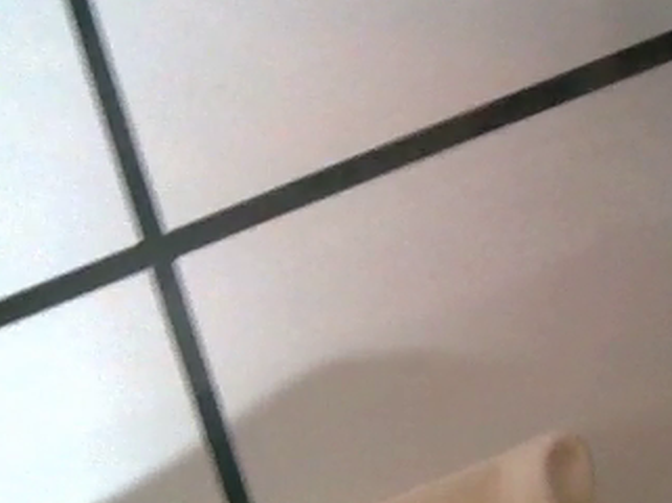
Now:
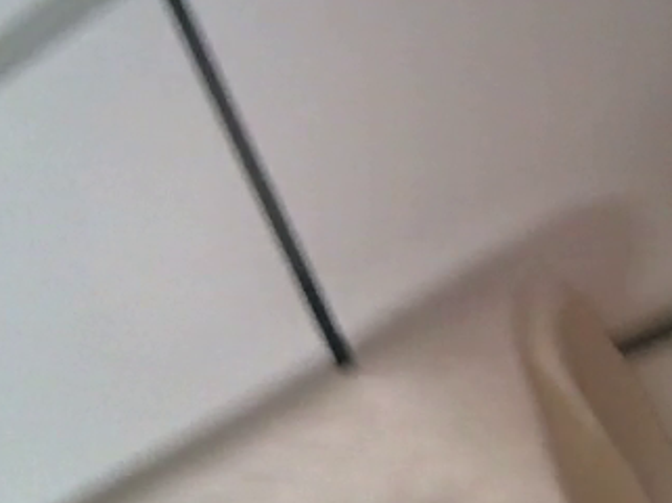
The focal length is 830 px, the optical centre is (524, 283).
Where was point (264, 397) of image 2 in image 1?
out of view
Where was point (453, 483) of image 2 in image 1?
out of view
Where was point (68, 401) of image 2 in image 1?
out of view
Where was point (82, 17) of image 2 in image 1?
out of view
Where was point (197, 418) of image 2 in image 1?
out of view
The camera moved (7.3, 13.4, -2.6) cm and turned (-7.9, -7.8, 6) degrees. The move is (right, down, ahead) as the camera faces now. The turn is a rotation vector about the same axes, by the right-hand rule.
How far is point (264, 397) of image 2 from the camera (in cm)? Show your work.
In image 1: out of view, so can't triangulate
Estimated depth ~ 15.3 cm
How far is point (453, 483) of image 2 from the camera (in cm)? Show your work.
In image 1: out of view, so can't triangulate
Estimated depth ~ 14.5 cm
